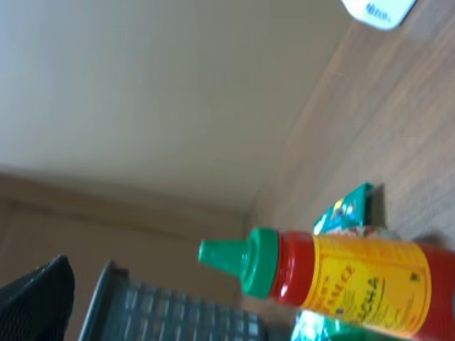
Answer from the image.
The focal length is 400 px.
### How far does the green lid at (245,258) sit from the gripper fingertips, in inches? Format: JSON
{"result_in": 5}

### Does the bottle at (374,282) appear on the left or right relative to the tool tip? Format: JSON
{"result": "right"}

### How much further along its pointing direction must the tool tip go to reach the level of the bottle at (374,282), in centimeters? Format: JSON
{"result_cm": 10}

